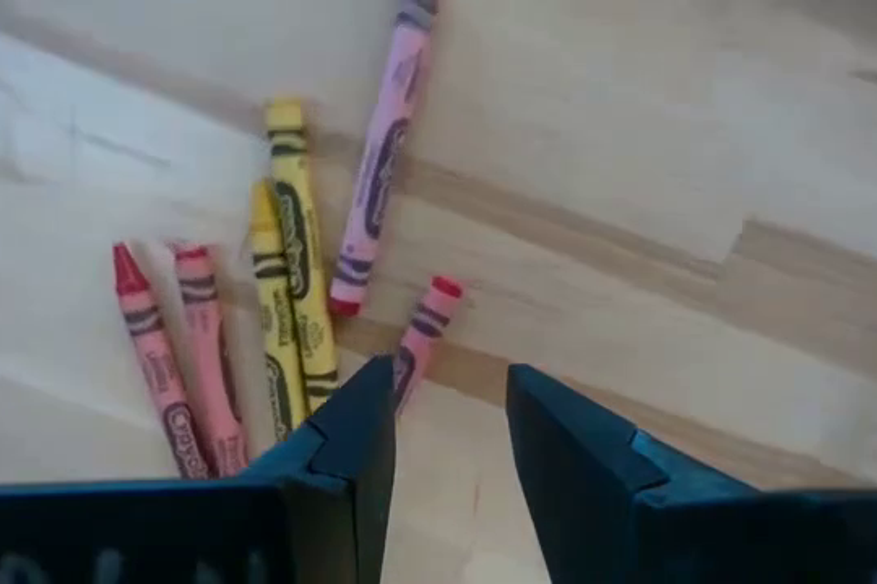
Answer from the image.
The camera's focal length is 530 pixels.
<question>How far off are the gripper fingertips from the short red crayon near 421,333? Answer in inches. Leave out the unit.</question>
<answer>1.1</answer>
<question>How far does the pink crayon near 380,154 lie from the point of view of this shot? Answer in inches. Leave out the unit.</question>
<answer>5.0</answer>
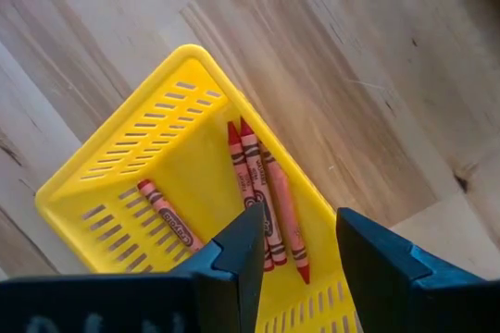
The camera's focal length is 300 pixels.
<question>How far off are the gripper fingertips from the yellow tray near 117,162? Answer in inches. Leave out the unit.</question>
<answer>4.2</answer>
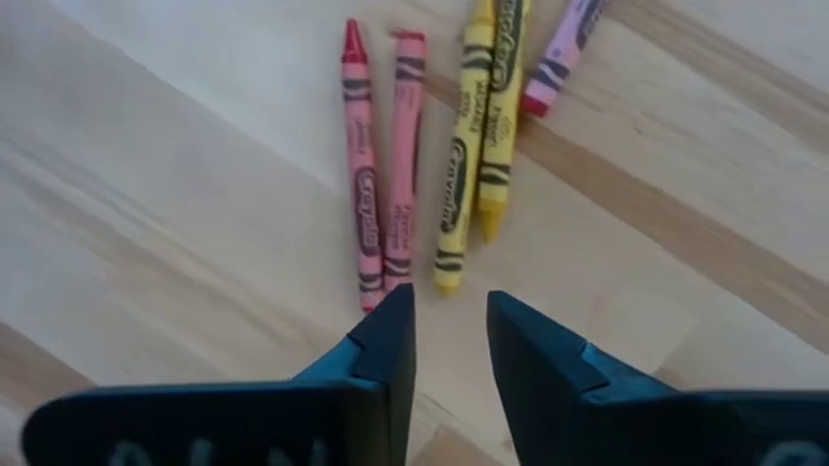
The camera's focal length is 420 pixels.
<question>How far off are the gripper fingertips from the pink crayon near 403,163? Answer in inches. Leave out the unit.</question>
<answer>1.9</answer>
